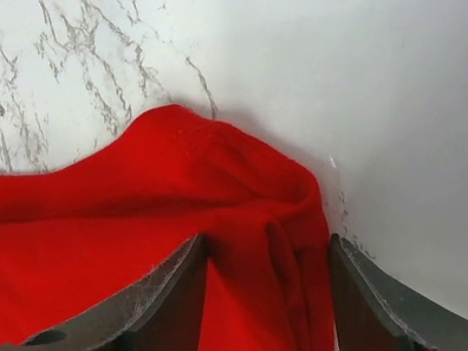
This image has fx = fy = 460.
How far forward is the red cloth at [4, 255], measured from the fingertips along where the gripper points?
Roughly 0.9 in

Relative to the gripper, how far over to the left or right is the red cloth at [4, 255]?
4.4 in left

